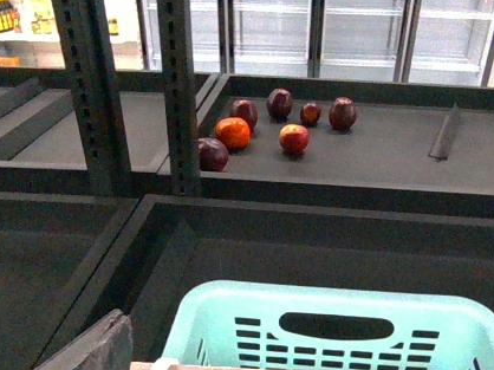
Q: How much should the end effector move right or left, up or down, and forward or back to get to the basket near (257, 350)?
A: 3.0 centimeters to the left; 28.0 centimeters down; 27.3 centimeters forward
